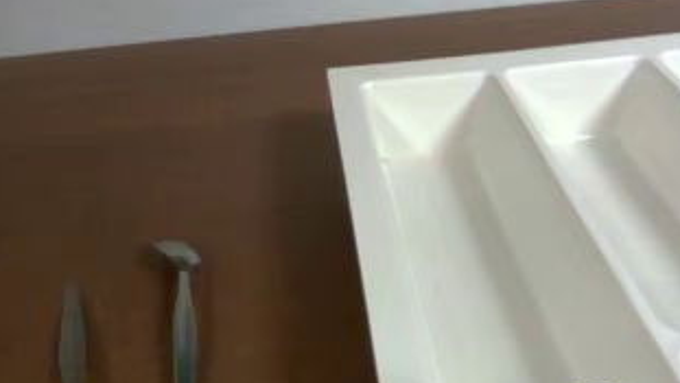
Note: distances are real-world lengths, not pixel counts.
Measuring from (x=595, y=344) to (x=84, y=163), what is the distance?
0.32m

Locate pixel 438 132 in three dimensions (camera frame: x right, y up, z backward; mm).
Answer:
(56, 35, -428)

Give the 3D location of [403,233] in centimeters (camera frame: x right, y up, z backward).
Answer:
(3.1, -2.1, -38.1)

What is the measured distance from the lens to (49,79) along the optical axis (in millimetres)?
554

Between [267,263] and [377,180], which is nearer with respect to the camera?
[377,180]

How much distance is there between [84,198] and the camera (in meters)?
0.41

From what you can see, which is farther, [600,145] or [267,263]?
[600,145]

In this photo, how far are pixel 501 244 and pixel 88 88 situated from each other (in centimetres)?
33.8

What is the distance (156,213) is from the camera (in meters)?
0.40

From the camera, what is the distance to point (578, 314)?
12.20 inches

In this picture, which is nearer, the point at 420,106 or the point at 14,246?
the point at 14,246

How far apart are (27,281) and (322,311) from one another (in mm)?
157

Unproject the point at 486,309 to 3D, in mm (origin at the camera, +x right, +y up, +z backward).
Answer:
(65, -53, -337)

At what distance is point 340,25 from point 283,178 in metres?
0.23

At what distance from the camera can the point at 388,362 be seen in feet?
0.80

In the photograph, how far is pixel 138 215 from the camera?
1.302 ft

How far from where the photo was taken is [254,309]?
0.33 metres

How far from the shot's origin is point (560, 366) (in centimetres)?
30.9

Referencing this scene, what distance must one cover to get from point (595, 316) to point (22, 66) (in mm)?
492

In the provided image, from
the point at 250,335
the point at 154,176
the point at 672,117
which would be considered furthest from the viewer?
the point at 154,176

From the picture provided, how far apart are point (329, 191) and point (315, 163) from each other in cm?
3.1

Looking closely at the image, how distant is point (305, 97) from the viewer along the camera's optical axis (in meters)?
0.50

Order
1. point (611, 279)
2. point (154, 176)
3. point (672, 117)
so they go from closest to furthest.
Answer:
point (611, 279) < point (672, 117) < point (154, 176)
